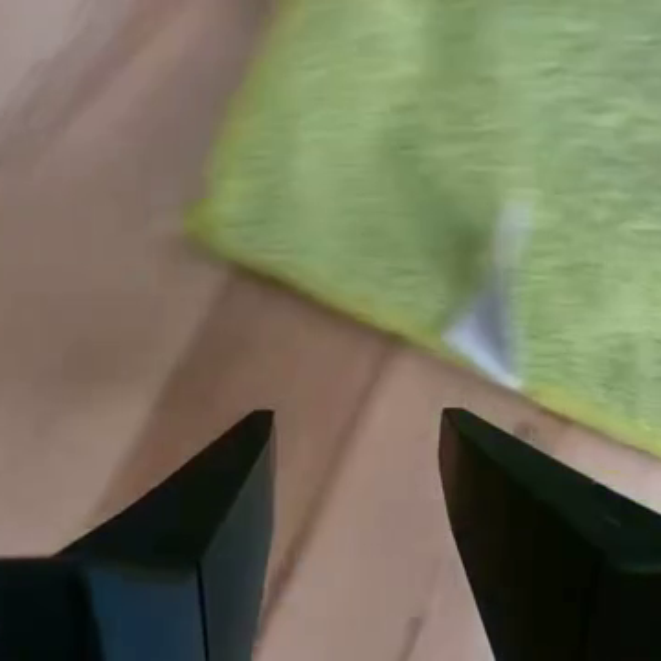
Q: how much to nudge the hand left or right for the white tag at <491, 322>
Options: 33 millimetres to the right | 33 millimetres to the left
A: 33 millimetres to the right
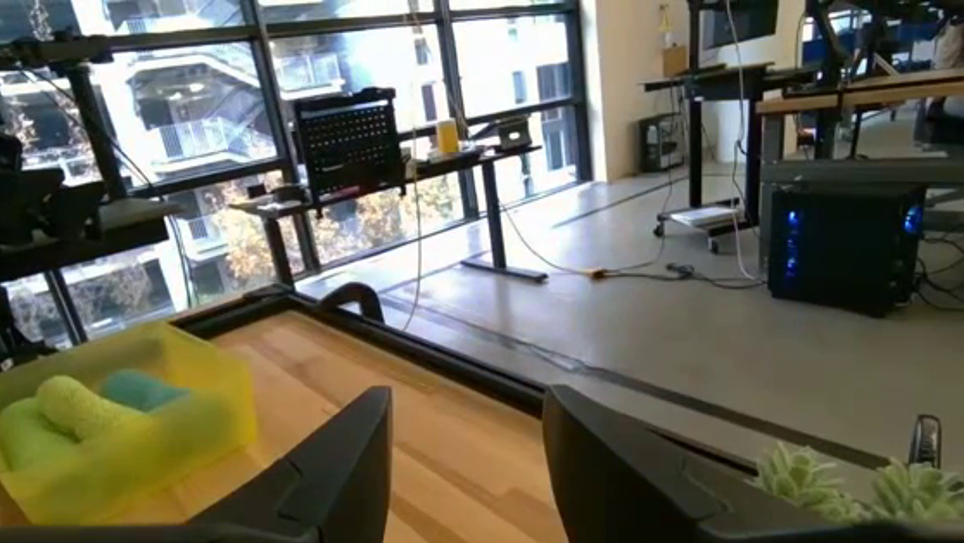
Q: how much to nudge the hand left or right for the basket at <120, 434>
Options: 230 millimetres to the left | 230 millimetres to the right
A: 230 millimetres to the left
